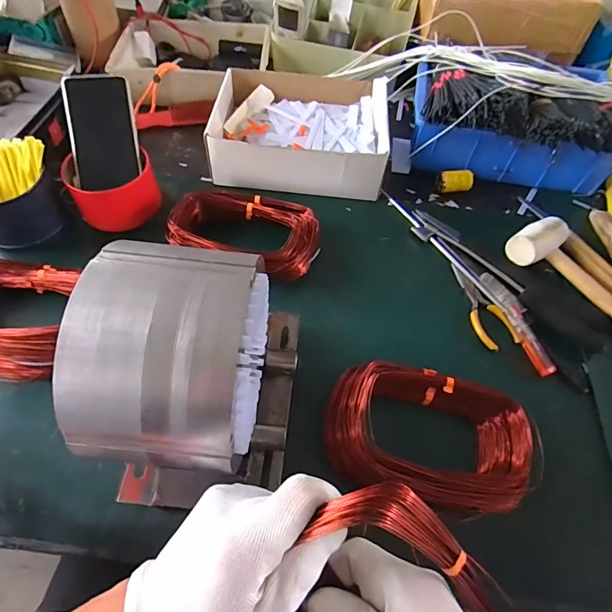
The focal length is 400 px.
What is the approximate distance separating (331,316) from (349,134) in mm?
298

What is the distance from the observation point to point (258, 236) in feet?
1.806

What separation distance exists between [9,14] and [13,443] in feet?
2.415

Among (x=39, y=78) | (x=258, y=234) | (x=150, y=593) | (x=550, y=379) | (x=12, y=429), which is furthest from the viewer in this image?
(x=39, y=78)

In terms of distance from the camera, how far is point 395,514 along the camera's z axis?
218 mm

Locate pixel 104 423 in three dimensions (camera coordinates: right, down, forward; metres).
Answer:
(-0.118, 0.069, 0.236)

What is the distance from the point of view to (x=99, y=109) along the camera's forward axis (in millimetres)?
503

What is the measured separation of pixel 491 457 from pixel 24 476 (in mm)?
430

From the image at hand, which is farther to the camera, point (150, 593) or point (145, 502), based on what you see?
point (145, 502)

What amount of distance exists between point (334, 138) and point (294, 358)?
1.201ft

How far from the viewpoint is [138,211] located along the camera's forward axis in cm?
51.8

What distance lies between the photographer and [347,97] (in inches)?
24.68

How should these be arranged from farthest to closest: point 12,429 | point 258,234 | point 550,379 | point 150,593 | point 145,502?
1. point 258,234
2. point 550,379
3. point 12,429
4. point 145,502
5. point 150,593

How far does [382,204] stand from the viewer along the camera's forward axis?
582 millimetres

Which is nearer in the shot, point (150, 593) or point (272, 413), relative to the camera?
point (150, 593)

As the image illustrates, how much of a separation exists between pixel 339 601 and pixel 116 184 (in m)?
0.499

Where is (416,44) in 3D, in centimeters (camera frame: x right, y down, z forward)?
(18.2, -42.9, 66.2)

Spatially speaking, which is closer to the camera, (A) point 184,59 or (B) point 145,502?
(B) point 145,502

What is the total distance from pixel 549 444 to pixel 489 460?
8.5 cm

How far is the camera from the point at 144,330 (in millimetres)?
229

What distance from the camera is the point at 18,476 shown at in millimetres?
362

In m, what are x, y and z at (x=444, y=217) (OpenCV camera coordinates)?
(0.196, -0.126, 0.569)

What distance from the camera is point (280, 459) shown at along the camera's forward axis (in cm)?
36.0
